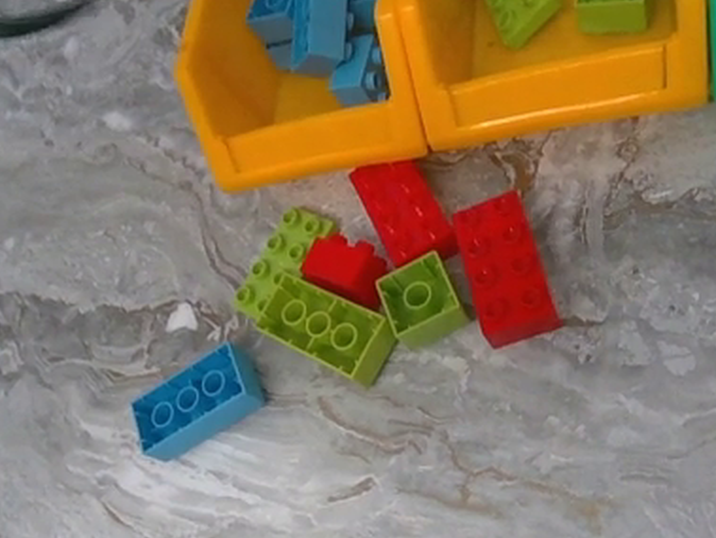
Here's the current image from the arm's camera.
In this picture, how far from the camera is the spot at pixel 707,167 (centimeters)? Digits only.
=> 32.6
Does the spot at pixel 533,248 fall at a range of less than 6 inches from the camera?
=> No
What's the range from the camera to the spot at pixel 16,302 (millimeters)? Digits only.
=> 482
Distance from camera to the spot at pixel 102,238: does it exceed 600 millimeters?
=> No
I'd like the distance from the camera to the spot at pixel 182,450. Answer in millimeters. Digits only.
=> 368
